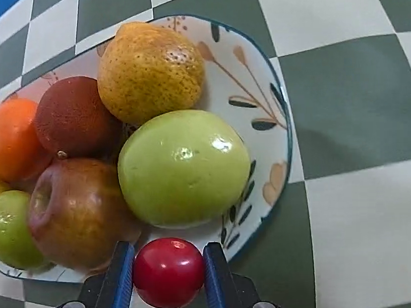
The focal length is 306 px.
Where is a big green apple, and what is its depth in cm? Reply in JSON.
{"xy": [184, 166], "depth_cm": 12.4}
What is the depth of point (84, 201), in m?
0.14
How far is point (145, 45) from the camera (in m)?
0.14
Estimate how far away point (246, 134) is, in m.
0.16
